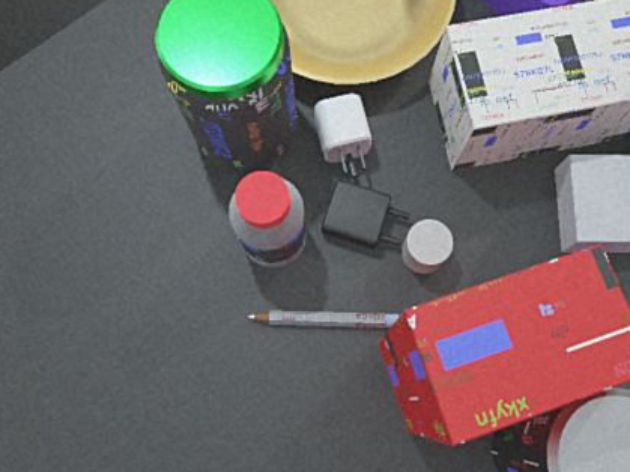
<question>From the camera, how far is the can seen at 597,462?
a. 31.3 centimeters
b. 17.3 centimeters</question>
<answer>a.</answer>
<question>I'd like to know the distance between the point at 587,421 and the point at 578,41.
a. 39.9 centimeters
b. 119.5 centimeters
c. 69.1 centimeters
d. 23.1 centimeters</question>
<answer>d.</answer>
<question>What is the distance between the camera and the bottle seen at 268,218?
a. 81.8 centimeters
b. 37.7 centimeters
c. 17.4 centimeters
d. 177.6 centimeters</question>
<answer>b.</answer>
